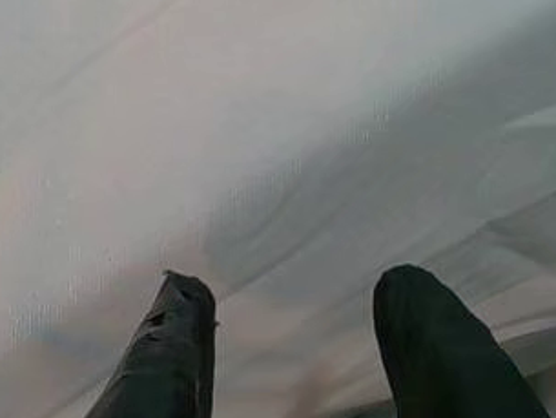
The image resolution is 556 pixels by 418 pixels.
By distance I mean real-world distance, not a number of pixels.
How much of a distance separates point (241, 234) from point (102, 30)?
53 mm

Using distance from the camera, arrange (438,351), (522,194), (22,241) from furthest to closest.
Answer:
(522,194)
(22,241)
(438,351)

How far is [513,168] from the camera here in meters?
0.169

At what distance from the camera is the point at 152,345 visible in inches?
3.28

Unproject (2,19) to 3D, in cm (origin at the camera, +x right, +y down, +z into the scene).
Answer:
(-6.1, -4.2, 16.1)

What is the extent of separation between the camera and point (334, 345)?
18.1cm

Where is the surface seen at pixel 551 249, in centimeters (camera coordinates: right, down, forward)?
(7.0, 1.1, 19.8)

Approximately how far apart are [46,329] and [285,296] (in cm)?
5.1

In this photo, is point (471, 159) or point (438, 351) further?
point (471, 159)

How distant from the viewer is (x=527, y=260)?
0.646 feet

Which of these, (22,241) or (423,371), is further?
(22,241)

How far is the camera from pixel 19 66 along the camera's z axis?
0.156m

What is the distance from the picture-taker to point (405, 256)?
0.561ft

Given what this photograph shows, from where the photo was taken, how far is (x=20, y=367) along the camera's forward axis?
0.476ft

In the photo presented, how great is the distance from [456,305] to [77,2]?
111mm

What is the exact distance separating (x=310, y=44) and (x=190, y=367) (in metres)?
0.091

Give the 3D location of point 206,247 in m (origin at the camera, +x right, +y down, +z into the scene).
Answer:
(-0.014, 0.008, 0.149)

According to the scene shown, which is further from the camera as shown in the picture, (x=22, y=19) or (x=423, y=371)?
(x=22, y=19)

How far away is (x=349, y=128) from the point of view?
152 mm

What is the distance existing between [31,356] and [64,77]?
0.191ft

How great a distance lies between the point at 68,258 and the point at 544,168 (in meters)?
0.107

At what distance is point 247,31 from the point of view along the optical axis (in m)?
0.156

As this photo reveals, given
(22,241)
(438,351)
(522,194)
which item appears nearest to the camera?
(438,351)
